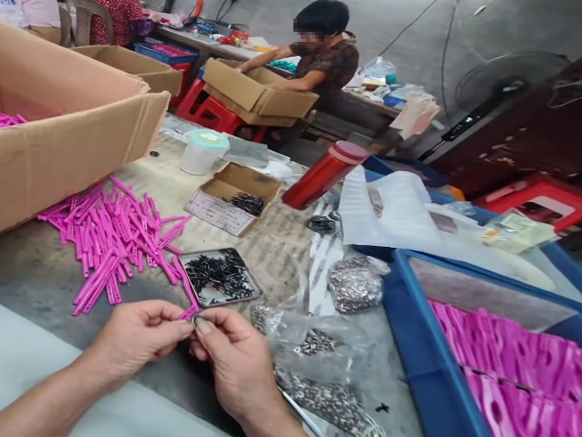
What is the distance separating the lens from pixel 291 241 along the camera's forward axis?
601 millimetres

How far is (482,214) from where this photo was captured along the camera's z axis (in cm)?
95.2

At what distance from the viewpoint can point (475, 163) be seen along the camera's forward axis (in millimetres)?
2684

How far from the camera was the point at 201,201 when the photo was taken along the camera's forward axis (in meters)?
0.497

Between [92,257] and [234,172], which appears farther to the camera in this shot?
[234,172]

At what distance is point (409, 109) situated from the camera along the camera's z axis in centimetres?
215.0

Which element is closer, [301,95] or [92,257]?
[92,257]

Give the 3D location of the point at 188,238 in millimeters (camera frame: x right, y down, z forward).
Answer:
(-155, 45, 479)

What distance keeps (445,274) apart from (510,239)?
0.364 m

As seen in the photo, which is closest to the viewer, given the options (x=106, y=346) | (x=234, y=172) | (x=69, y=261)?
(x=106, y=346)

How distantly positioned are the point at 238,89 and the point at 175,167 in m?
1.009

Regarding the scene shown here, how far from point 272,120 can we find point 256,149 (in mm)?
817

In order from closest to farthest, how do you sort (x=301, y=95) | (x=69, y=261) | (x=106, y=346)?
(x=106, y=346), (x=69, y=261), (x=301, y=95)

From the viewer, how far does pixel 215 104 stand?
1.487 meters

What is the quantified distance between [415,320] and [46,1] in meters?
1.438

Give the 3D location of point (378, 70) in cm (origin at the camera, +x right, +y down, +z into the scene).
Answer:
(59.9, -136.7, 237.7)

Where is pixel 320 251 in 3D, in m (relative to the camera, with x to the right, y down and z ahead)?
(0.046, 0.076, 0.623)

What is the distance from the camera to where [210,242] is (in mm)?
500

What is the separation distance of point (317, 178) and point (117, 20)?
2027mm

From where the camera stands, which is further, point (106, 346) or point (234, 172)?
point (234, 172)

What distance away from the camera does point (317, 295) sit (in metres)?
0.532

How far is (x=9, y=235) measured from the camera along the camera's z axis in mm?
318

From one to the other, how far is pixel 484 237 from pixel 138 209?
0.793 m
